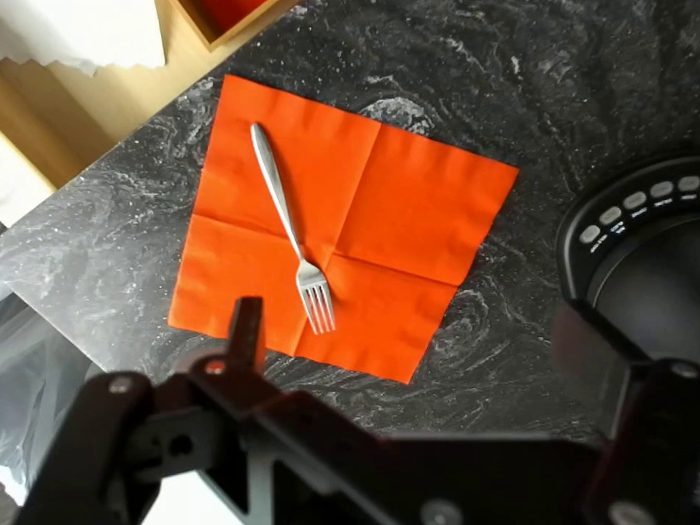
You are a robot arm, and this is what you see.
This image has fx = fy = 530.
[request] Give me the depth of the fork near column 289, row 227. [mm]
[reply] 459 mm.
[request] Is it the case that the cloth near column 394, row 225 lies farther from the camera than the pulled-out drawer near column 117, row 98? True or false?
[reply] False.
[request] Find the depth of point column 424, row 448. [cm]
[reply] 9.5 cm.
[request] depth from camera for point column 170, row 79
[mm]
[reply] 545 mm.
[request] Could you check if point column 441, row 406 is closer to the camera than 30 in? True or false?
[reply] True.
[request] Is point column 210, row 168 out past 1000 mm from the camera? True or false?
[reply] False.
